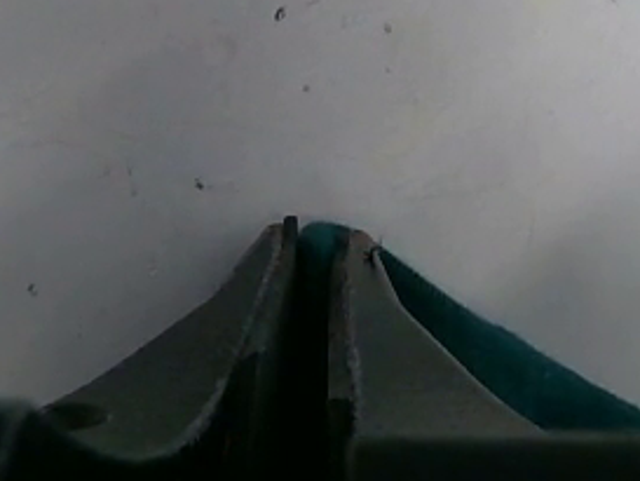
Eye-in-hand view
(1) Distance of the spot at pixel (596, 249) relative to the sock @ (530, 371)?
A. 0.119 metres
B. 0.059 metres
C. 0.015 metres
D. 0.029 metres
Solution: B.
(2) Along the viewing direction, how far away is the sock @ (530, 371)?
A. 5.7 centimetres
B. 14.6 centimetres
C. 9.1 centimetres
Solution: B.
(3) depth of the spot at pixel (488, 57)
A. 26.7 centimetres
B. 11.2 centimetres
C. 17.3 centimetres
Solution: C.
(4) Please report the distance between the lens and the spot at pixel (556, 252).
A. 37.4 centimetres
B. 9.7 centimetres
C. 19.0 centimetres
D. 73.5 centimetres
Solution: C.
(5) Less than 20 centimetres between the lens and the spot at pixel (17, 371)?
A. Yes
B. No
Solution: A.
